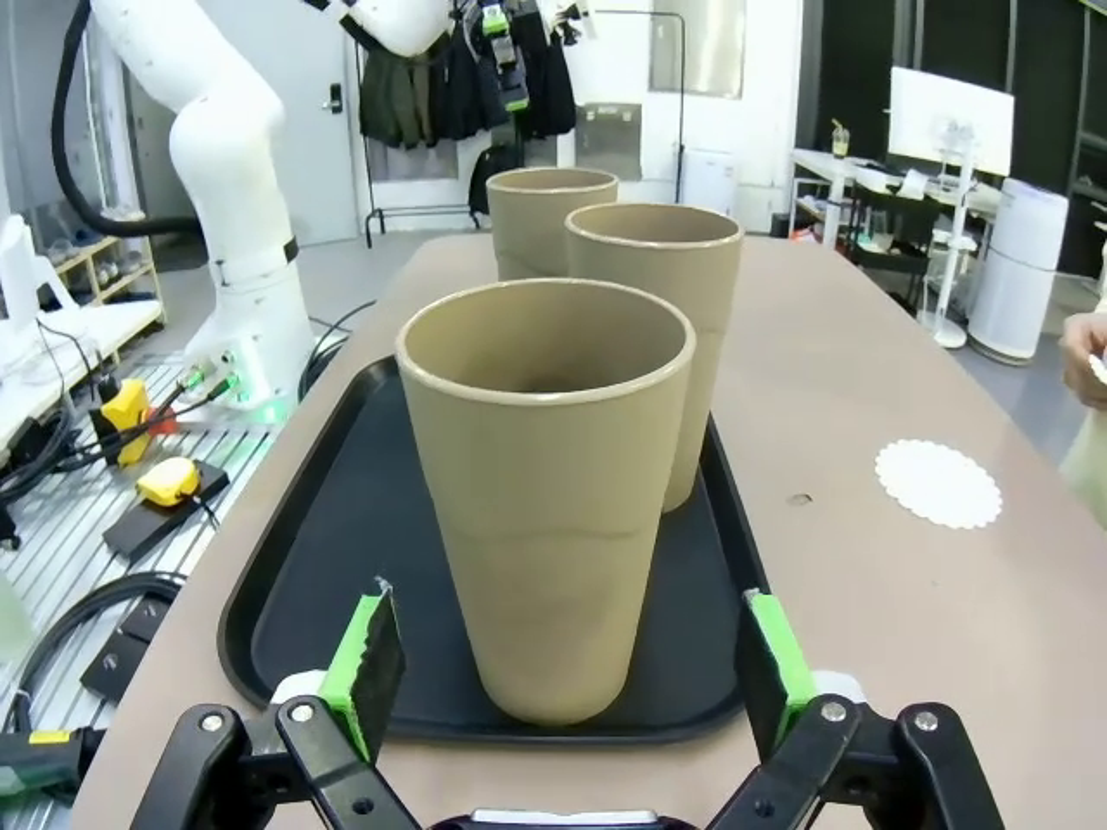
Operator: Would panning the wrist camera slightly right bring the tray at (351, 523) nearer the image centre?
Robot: No.
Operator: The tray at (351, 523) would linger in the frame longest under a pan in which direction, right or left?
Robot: Left.
